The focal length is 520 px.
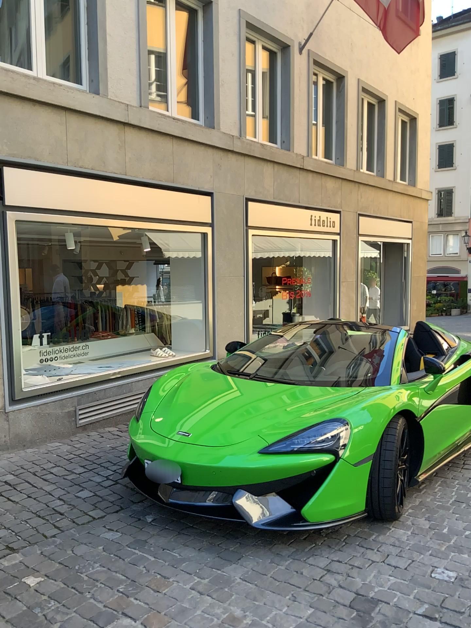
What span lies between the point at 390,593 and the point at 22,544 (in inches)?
77.4

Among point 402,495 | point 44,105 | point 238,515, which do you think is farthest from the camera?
point 44,105

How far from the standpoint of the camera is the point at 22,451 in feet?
14.1

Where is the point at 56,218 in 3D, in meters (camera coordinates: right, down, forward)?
(-1.56, -0.78, 4.55)

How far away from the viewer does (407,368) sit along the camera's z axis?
4461mm

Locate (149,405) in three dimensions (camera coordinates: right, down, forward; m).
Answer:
(-0.60, 0.69, 3.70)

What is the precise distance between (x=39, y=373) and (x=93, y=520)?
72.7 inches

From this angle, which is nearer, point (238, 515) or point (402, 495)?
point (238, 515)

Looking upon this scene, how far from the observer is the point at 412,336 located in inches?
173

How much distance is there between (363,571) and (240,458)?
0.81m

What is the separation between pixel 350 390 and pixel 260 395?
0.59 meters

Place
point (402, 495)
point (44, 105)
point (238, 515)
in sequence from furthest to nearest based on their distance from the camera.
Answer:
point (44, 105) > point (402, 495) > point (238, 515)

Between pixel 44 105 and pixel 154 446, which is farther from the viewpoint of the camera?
pixel 44 105

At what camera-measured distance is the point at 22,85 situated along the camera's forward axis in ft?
13.9

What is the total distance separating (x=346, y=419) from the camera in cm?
298

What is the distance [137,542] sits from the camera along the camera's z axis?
9.53 ft

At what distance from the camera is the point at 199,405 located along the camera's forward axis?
11.2 feet

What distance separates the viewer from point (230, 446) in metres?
2.92

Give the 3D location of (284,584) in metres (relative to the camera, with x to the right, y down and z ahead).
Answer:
(0.24, 1.31, 2.46)

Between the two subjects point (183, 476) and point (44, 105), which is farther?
point (44, 105)

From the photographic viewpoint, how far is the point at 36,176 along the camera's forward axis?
4.36 metres

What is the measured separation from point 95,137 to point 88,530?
3.33 metres

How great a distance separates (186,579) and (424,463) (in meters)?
2.03
